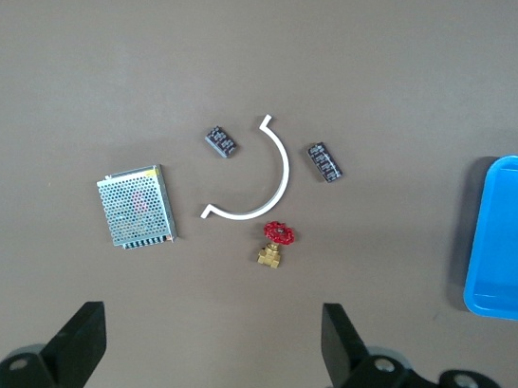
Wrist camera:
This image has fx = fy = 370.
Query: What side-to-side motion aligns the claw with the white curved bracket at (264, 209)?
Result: right: 5.5 centimetres
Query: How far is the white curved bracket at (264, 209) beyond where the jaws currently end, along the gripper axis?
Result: about 44.0 centimetres
